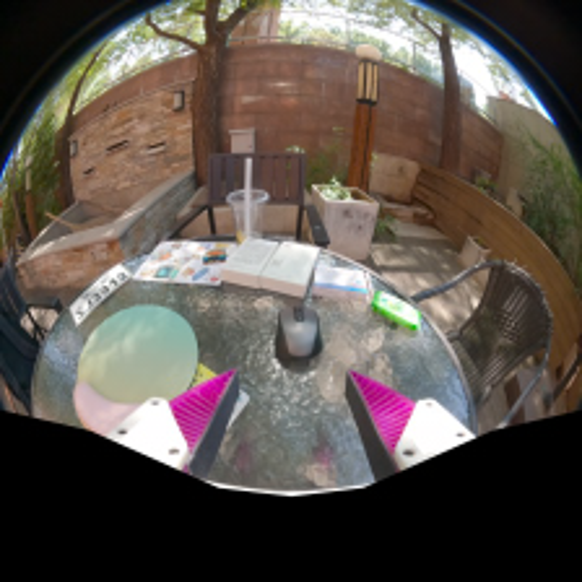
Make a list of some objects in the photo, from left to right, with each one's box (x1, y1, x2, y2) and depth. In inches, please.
- round pastel mouse pad: [78, 304, 197, 403]; 10.5 in
- brown wooden chair: [169, 153, 330, 247]; 39.6 in
- yellow sticky note: [192, 364, 216, 385]; 10.1 in
- open book: [221, 239, 320, 299]; 15.7 in
- clear plastic cup: [226, 190, 270, 244]; 17.8 in
- black computer mouse: [275, 307, 322, 366]; 10.8 in
- white stone planter: [312, 184, 379, 260]; 62.9 in
- green plastic packet: [372, 291, 421, 330]; 14.0 in
- white stone planter: [460, 236, 491, 286]; 70.4 in

